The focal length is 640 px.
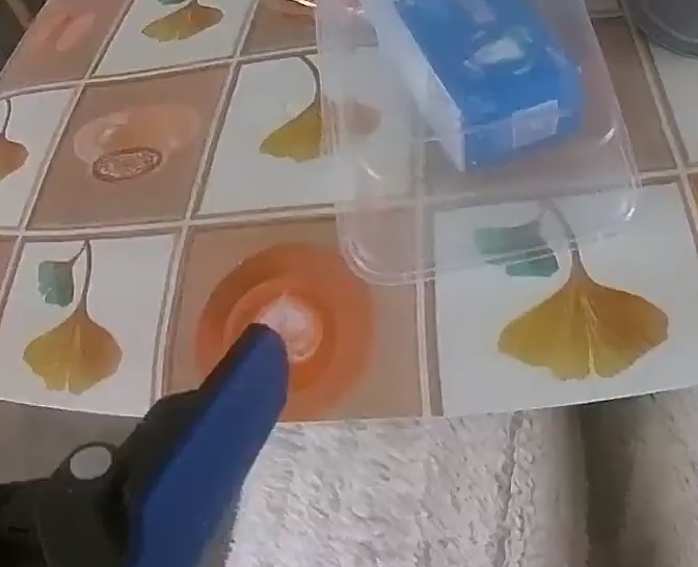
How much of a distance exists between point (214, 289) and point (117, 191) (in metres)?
0.083

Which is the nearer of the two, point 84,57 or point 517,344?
point 517,344

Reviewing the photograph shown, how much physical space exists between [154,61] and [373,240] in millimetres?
186

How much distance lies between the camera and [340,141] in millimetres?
266

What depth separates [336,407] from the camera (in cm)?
20.8

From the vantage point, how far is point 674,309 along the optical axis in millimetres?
188

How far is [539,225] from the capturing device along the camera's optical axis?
0.218 metres

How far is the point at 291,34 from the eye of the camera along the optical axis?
31.3 centimetres

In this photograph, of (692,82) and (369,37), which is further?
(369,37)

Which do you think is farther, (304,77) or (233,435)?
(304,77)

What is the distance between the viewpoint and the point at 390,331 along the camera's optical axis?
0.707 ft

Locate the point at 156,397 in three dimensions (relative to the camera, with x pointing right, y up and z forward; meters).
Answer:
(-0.073, -0.043, 0.228)

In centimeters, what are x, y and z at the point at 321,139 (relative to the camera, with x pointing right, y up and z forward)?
(-1.3, 6.0, 26.9)

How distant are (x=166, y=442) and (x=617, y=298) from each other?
158 mm

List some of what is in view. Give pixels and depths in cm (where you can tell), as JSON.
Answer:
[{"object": "table", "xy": [148, 324], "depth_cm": 24.4}, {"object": "clear plastic box", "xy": [459, 75]}]

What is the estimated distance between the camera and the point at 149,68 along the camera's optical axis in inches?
12.97

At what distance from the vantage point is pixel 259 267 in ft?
0.799
